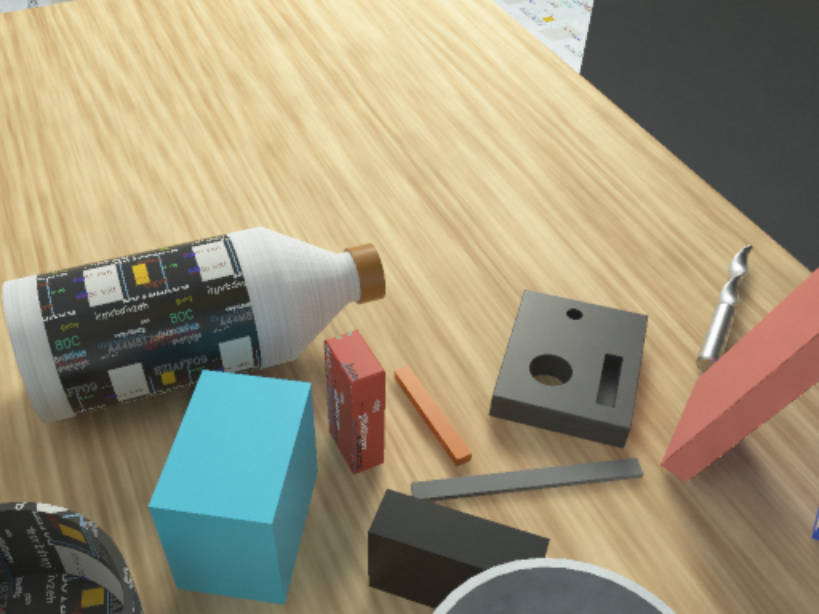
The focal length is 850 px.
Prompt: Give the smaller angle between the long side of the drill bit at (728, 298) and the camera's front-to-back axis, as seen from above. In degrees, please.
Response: 24

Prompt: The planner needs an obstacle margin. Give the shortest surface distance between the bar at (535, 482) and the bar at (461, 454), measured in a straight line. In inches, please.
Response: 0.3

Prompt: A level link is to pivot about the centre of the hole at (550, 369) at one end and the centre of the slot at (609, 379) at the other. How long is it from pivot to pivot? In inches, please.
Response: 1.1

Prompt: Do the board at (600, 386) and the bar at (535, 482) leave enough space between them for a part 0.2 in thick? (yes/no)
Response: Yes

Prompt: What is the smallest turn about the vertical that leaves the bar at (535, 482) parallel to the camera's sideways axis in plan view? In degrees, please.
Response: 9

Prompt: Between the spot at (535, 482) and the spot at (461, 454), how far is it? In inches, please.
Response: 1.4

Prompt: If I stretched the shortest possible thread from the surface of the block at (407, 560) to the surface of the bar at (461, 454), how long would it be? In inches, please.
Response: 2.0

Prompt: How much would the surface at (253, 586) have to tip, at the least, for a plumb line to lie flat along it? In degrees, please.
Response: 0

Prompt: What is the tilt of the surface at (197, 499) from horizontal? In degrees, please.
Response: 0

